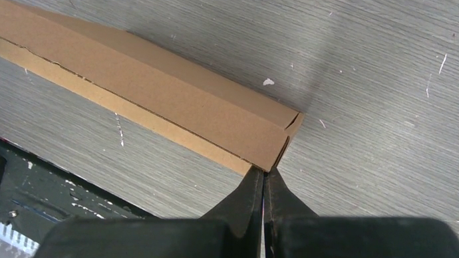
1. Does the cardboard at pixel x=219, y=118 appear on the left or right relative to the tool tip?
Left
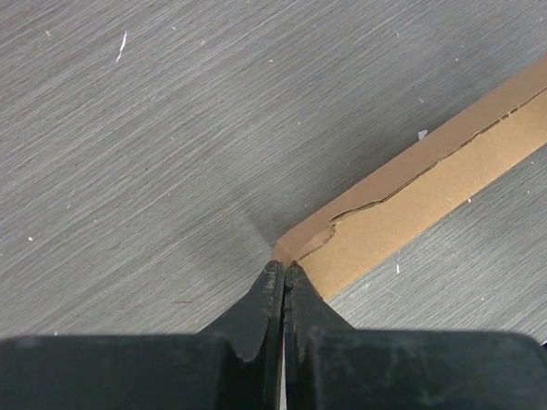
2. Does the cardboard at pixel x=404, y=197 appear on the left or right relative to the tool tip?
Right
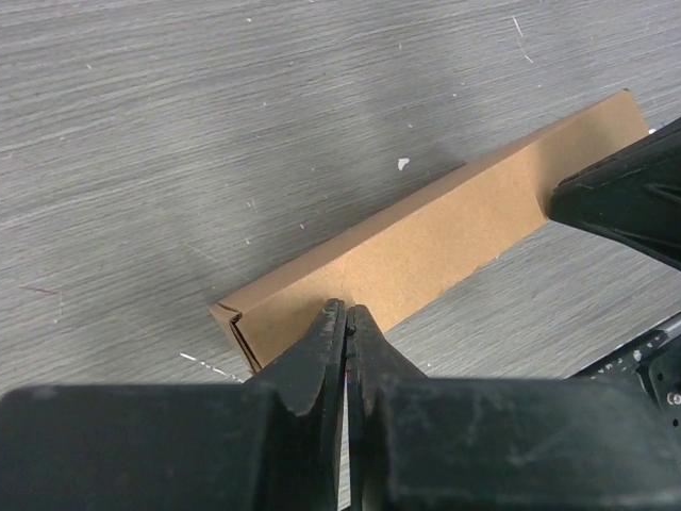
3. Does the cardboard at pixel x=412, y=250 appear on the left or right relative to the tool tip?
Right
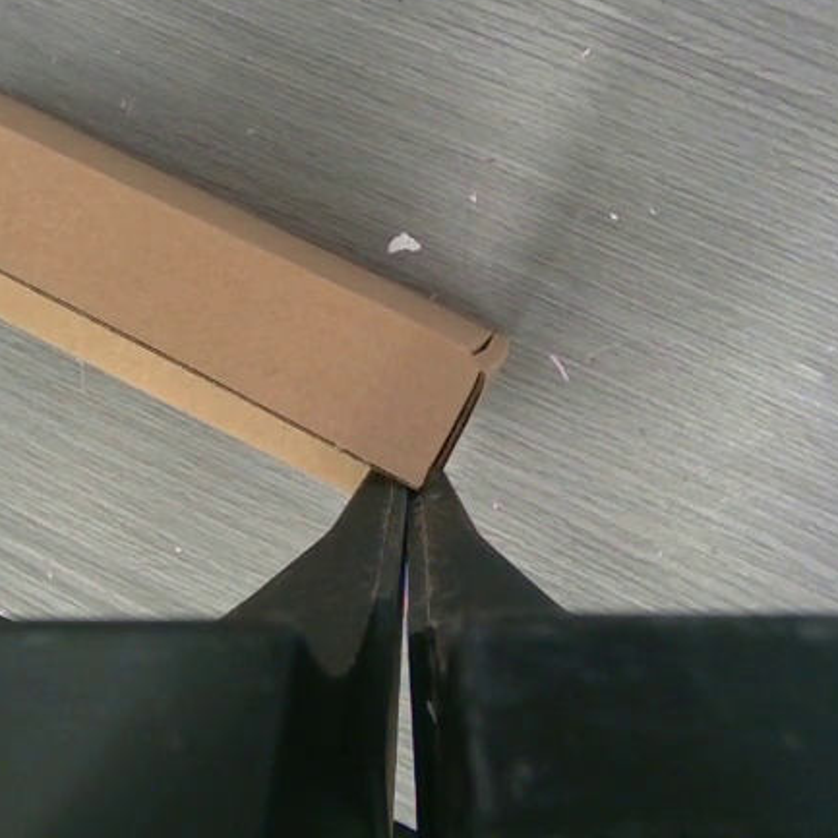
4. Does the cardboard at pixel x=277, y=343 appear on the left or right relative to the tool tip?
Left
